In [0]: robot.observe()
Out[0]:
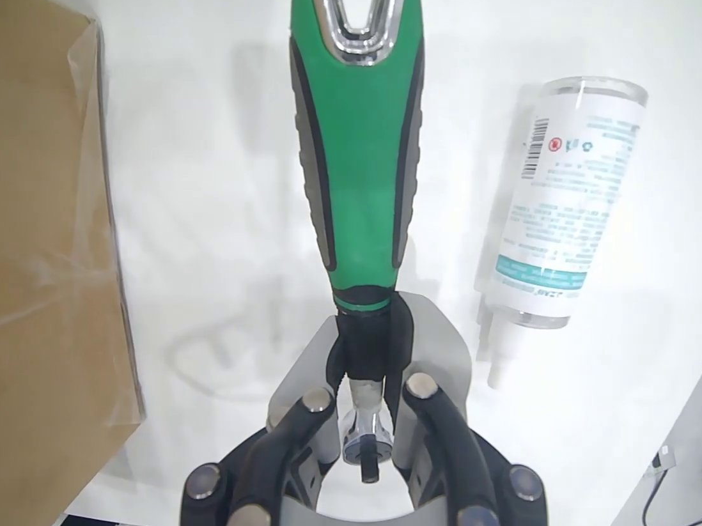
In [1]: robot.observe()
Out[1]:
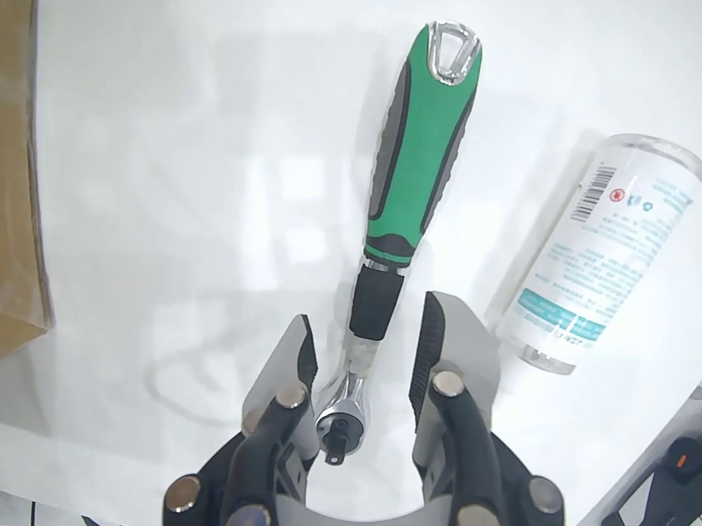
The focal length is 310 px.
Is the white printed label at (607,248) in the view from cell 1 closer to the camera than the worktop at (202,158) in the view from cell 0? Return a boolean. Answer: true
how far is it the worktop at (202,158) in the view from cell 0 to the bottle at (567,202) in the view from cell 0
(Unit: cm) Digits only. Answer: 16.3
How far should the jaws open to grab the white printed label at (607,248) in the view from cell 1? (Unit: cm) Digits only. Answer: 3.9
